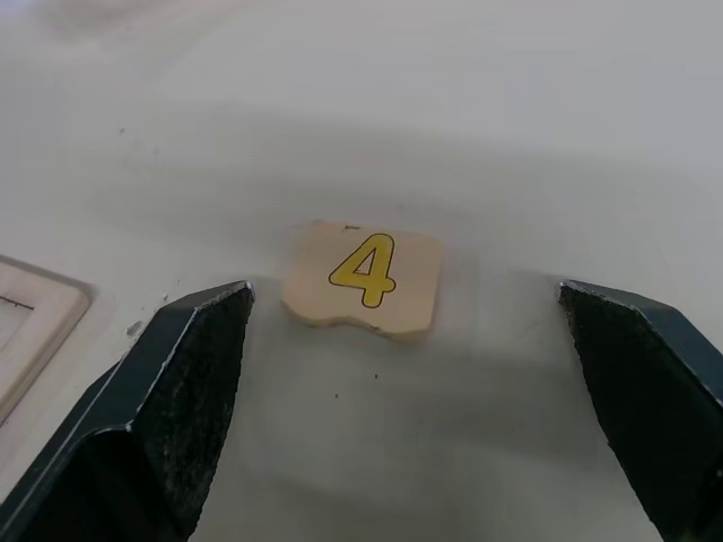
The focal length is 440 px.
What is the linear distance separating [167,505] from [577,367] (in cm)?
8.1

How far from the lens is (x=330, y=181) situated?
124 millimetres

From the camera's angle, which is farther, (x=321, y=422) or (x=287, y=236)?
(x=287, y=236)

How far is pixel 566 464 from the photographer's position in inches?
3.25

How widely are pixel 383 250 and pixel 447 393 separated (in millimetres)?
38

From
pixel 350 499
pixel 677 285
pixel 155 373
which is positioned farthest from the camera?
pixel 677 285

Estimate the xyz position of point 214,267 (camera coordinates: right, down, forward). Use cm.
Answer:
(-3.7, -0.1, 11.2)

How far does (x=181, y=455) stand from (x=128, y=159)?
0.338 feet

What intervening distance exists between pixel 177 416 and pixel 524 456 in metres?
0.063

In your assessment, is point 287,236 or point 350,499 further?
point 287,236

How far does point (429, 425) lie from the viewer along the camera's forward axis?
89 millimetres

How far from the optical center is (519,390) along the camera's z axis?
92 millimetres

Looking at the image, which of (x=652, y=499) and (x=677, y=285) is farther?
(x=677, y=285)

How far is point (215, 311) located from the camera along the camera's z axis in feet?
0.264

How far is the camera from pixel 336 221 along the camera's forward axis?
4.57 inches

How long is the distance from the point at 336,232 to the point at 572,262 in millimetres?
59

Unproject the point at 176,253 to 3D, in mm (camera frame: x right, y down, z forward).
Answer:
(-48, -4, 115)

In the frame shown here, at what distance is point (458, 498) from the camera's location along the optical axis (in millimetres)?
82

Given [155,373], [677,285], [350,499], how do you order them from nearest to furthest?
1. [155,373]
2. [350,499]
3. [677,285]

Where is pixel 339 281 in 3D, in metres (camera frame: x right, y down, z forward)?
(-0.005, 0.003, 0.106)

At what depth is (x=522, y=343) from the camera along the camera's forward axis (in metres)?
0.098

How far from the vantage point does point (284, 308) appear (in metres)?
0.104
